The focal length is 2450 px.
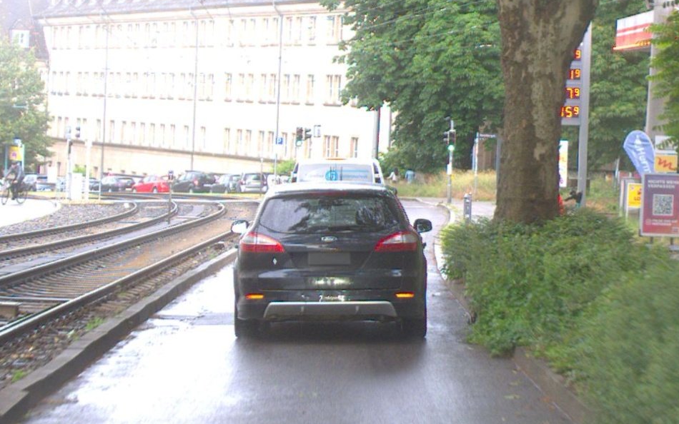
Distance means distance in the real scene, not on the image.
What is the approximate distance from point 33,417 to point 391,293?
701 cm

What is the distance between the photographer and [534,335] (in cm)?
2058

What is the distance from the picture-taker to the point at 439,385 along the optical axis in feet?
60.2

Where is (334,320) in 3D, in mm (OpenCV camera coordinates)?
(-46, 991, 22451)

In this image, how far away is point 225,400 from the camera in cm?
1736

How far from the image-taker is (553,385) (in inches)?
721

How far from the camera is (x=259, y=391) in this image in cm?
1760

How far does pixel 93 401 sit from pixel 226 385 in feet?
5.38

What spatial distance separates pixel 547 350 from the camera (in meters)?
19.8

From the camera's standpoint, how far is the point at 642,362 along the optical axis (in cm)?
1241

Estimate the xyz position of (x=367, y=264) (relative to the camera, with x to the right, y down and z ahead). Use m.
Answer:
(0.25, 0.46, 21.77)

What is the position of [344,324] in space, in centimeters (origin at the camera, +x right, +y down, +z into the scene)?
(5, 103, 2249)

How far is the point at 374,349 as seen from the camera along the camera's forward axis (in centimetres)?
2207

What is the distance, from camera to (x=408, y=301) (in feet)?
71.5

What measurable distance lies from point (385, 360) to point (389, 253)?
1.51 meters

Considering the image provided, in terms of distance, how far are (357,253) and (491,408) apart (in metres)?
5.39
